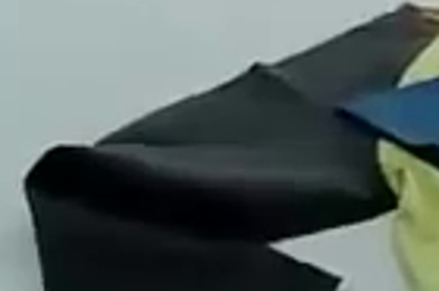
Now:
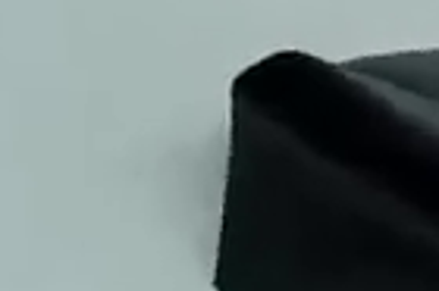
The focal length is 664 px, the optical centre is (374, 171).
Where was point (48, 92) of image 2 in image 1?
out of view
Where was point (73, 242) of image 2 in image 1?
out of view
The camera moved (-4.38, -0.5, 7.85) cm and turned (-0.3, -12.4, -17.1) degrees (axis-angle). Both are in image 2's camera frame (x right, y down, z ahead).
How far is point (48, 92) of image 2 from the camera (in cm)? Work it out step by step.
Match in image 1: out of view, so can't triangulate
Depth by eye ≈ 24.2 cm
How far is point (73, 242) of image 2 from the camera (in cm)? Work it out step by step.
Match in image 1: out of view, so can't triangulate
Depth by eye ≈ 19.0 cm
